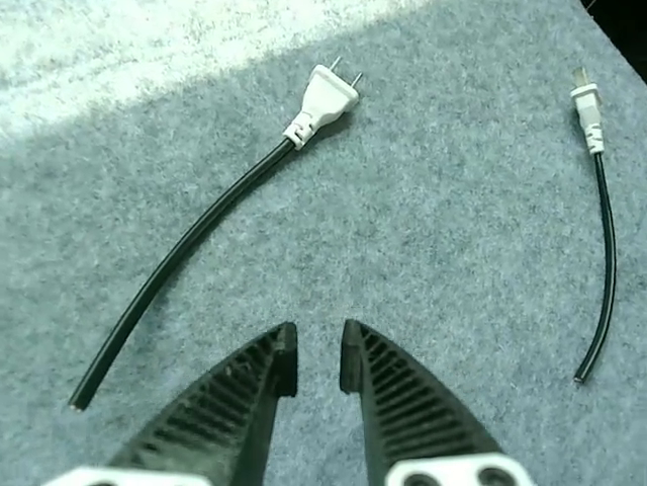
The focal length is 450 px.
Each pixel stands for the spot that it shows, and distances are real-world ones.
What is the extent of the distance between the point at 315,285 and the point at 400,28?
0.158 meters

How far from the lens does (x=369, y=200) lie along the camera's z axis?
8.42 inches

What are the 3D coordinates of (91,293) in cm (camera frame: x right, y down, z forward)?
(-8.6, 1.7, 16.1)

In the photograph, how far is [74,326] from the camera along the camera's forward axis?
156 millimetres

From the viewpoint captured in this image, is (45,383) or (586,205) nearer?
(45,383)

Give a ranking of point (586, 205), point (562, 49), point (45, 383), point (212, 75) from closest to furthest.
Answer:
point (45, 383), point (212, 75), point (586, 205), point (562, 49)

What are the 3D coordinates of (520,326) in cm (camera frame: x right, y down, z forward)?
(9.0, 4.0, 22.2)

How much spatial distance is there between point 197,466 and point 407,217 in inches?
6.32

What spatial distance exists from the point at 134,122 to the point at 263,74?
0.063 meters

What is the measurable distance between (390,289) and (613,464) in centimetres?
13.8

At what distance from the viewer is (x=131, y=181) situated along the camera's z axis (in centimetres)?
17.7

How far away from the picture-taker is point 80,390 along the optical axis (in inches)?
5.33

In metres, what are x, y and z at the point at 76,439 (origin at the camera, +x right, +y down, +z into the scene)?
(-0.083, 0.063, 0.147)

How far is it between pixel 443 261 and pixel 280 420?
4.09 inches

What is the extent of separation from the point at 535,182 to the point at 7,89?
0.825 ft

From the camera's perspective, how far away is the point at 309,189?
205 millimetres

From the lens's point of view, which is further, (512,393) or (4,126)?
(512,393)

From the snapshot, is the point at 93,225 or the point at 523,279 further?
the point at 523,279

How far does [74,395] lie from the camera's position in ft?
0.441

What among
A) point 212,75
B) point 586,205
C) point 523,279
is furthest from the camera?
point 586,205

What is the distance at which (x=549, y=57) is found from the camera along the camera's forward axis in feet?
0.968

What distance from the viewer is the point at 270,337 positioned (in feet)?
0.387

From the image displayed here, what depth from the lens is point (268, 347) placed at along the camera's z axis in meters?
0.115
